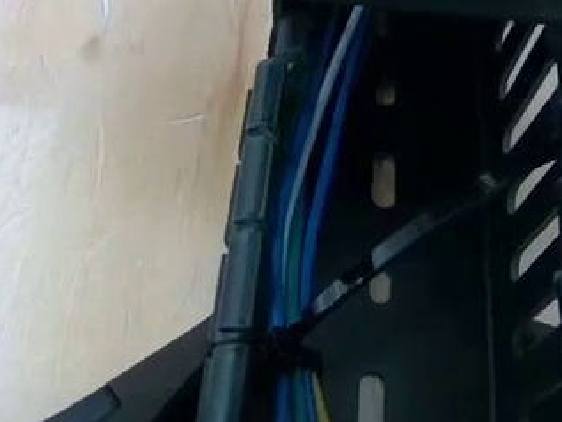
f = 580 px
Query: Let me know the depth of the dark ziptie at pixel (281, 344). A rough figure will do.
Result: 9 cm
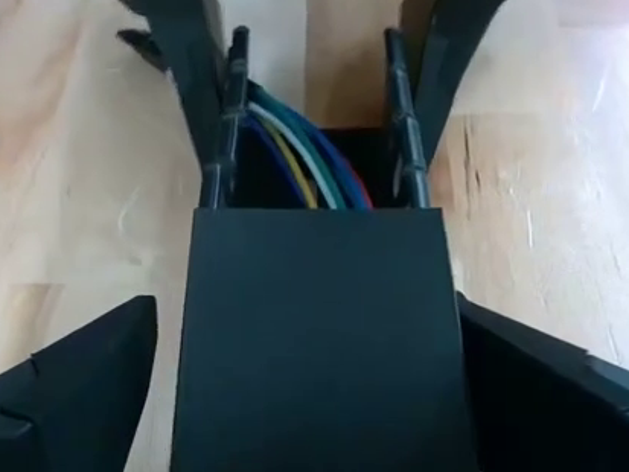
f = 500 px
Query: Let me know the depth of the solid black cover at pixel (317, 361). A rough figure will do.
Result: 8 cm
